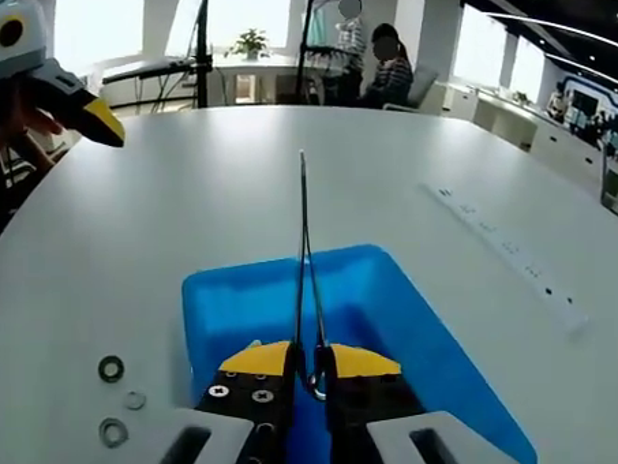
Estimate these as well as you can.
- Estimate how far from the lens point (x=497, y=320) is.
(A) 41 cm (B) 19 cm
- B
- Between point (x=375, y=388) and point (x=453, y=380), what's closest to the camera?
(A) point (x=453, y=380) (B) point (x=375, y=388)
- B
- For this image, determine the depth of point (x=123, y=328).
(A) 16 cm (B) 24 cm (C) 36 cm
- A
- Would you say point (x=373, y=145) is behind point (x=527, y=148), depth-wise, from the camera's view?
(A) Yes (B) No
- B
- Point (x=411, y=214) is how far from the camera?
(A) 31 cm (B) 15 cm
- A
